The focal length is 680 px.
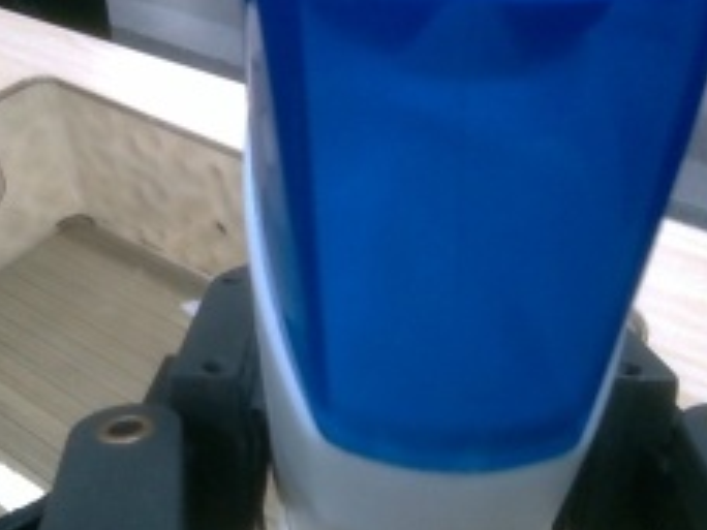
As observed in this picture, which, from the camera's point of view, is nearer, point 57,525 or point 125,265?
point 57,525

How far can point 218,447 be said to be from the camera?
2.91 inches

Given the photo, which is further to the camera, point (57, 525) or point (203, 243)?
point (203, 243)

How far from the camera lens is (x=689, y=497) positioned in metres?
0.067

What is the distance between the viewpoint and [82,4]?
134.7 centimetres

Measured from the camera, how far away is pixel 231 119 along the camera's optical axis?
421 millimetres

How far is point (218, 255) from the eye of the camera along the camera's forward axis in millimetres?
305

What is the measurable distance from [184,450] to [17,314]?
0.256m

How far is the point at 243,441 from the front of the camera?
0.243 ft

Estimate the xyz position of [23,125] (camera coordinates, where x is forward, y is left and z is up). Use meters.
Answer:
(0.287, 0.144, 0.061)

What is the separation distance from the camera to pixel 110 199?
32.1 centimetres

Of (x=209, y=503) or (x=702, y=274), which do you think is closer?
(x=209, y=503)

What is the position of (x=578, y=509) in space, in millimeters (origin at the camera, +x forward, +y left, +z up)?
(82, -27, -29)

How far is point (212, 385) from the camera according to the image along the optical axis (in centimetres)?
7.3

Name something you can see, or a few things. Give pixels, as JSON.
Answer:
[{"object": "blue-and-white tube", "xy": [448, 209]}]

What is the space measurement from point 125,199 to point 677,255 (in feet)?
0.911

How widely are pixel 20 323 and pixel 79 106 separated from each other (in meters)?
0.098

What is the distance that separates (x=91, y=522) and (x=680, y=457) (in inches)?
2.29
